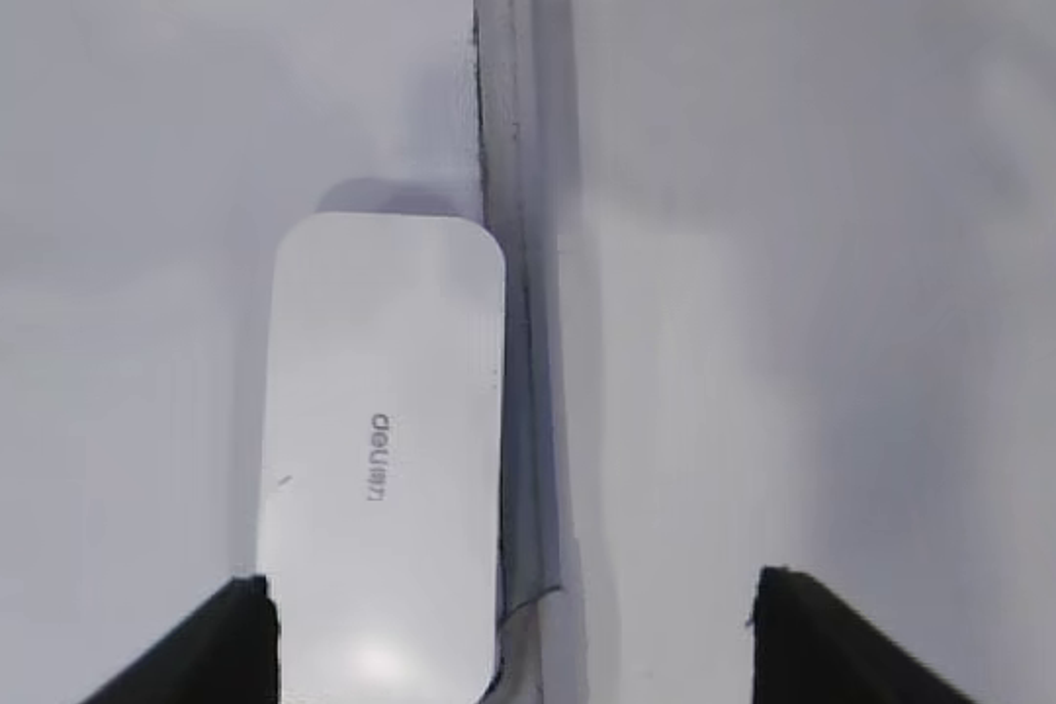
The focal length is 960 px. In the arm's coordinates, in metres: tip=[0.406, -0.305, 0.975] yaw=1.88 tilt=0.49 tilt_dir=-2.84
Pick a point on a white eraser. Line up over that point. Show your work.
White eraser: pixel (382, 487)
Where the gripper would land: (500, 560)
Error right in the picture ≈ -0.031 m
Error up in the picture ≈ 0.019 m
Picture right, in the arm's axes = (cos(yaw), sin(yaw)) = (cos(1.88), sin(1.88)) = (-0.304, 0.953)
Picture up, in the arm's axes = (-sin(yaw), cos(yaw)) = (-0.953, -0.304)
Move = error right · picture right + error up · picture up = -0.031 · (-0.304, 0.953) + 0.019 · (-0.953, -0.304) = (-0.009, -0.035) m
Target = tip + move = (0.406, -0.305) + (-0.009, -0.035) = (0.397, -0.340) m
Length of the move = √((-0.009)² + (-0.035)²) = 0.036 m
Already lined up (within 0.02 m)? 0.036 ≥ 0.02, so no
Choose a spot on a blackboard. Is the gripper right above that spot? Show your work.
Blackboard: pixel (88, 235)
Where the gripper would land: (500, 560)
Error right in the picture ≈ -0.120 m
Error up in the picture ≈ 0.094 m
Picture right, in the arm's axes = (cos(yaw), sin(yaw)) = (cos(1.88), sin(1.88)) = (-0.304, 0.953)
Picture up, in the arm's axes = (-sin(yaw), cos(yaw)) = (-0.953, -0.304)
Move = error right · picture right + error up · picture up = -0.120 · (-0.304, 0.953) + 0.094 · (-0.953, -0.304) = (-0.053, -0.143) m
Target = tip + move = (0.406, -0.305) + (-0.053, -0.143) = (0.353, -0.448) m
Length of the move = √((-0.053)² + (-0.143)²) = 0.153 m
Lined up (within 0.02 m)? 0.153 ≥ 0.02, so no
